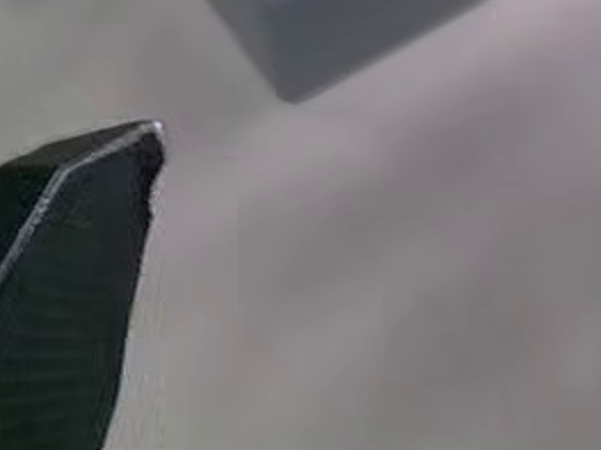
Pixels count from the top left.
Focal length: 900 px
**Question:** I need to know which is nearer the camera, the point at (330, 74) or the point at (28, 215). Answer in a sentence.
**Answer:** Of the two, the point at (330, 74) and the point at (28, 215), the one nearest the camera is the point at (28, 215).

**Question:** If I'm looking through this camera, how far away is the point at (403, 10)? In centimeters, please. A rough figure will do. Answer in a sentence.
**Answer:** The distance between the lens and the point at (403, 10) is 21 centimetres.

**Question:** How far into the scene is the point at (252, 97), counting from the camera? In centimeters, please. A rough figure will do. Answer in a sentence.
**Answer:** Along the camera's viewing axis, the point at (252, 97) is 22 centimetres out.

